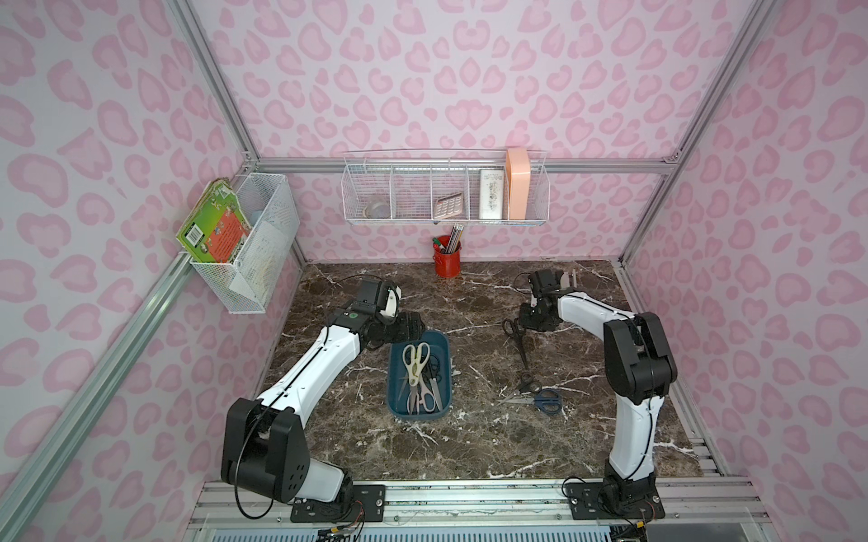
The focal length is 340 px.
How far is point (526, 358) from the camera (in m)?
0.98
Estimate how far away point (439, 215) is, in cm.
93.4
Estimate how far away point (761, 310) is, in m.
0.75
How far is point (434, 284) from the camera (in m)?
1.17
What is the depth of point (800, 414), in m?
0.67
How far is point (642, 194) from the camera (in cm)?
107.1
